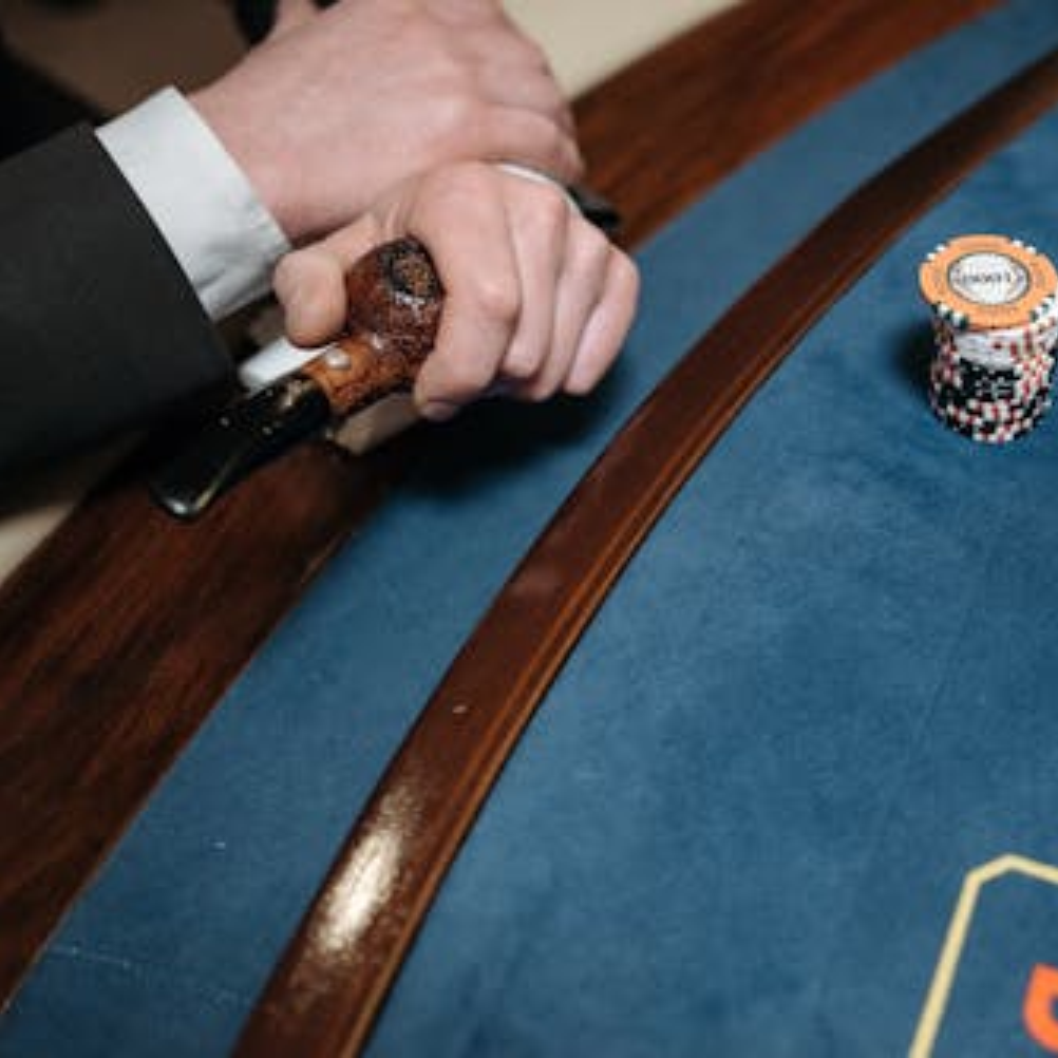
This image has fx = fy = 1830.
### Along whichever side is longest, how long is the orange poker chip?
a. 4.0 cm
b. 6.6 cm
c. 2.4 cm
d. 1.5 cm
a

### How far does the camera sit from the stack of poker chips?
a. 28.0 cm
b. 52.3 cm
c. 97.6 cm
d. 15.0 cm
b

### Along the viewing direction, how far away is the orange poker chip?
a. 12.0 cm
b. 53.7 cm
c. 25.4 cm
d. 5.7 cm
b

